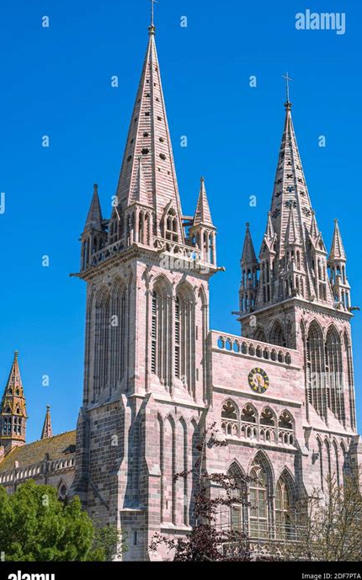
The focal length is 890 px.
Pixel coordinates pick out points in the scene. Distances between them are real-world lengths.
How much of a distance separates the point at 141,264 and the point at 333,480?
2002 cm

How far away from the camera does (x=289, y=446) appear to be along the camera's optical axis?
58.3 meters

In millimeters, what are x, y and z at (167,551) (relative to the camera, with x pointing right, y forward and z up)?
(-692, 47553, -13886)

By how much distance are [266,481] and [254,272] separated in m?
19.0

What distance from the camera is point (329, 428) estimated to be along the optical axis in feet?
205

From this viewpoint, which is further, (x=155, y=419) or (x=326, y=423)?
(x=326, y=423)

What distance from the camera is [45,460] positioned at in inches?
2394

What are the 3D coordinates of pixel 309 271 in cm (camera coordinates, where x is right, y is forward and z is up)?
(954, 6639, 138)

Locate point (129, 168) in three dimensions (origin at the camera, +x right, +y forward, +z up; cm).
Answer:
(-335, 5786, 785)

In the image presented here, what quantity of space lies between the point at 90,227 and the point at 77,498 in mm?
20007

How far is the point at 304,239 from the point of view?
2672 inches

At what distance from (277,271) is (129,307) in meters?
17.5

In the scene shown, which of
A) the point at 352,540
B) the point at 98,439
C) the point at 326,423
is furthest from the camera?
the point at 326,423

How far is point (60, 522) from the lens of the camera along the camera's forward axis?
39228 mm

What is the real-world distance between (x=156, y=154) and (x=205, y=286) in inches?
366

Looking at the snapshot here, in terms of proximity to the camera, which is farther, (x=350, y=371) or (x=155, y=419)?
(x=350, y=371)

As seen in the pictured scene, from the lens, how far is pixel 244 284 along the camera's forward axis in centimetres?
6942

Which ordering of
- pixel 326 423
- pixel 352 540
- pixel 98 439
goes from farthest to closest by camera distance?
1. pixel 326 423
2. pixel 98 439
3. pixel 352 540

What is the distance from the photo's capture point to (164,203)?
186 feet

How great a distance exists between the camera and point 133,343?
51631 millimetres

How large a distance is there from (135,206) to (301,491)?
21.1 m

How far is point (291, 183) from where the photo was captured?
70091 millimetres

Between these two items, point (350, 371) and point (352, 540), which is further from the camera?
point (350, 371)
